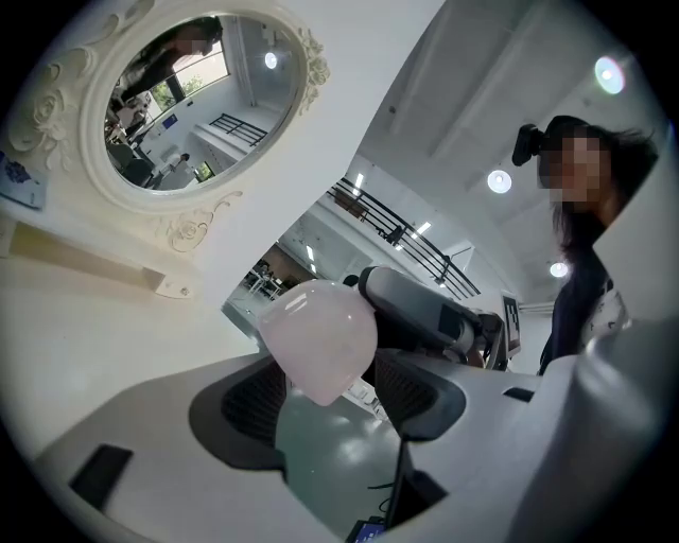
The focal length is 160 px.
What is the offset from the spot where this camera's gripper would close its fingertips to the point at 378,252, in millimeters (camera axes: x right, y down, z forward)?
(800, -408, 3003)

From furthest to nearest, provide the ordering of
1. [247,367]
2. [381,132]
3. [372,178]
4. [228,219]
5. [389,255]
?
[372,178], [381,132], [389,255], [228,219], [247,367]

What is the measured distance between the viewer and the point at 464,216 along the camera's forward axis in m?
4.043

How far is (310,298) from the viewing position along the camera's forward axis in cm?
9.9

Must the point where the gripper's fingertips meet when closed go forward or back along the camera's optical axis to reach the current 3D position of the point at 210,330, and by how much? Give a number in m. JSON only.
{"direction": "forward", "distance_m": 0.306}

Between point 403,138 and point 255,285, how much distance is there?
661.6cm

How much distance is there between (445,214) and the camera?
170.37 inches

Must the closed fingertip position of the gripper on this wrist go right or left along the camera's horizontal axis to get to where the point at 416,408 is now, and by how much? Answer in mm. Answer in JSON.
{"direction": "right", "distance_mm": 34}

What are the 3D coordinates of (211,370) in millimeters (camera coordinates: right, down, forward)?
(-65, 52, 62)

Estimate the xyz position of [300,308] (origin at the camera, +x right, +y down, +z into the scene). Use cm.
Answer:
(-2.3, 2.3, 9.6)

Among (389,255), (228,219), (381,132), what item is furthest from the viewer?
(381,132)

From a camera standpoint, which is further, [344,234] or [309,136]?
[344,234]

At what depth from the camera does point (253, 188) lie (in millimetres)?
532

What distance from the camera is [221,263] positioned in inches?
26.14

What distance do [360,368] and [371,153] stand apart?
5499 mm

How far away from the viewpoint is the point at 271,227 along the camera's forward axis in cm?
88.0

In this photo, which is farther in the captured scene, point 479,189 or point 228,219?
point 479,189

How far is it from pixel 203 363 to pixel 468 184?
19.108 ft

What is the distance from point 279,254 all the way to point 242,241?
566.3 centimetres

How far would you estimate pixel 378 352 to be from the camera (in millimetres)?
104

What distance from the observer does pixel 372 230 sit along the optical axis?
320.7 centimetres

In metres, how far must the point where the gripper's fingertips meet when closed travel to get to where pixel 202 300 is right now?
0.675

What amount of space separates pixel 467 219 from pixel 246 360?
589.7cm

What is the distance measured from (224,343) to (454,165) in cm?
563.7

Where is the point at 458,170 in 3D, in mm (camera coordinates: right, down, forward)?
(3384, -2814, 3398)

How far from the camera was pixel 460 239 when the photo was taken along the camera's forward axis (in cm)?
452.4
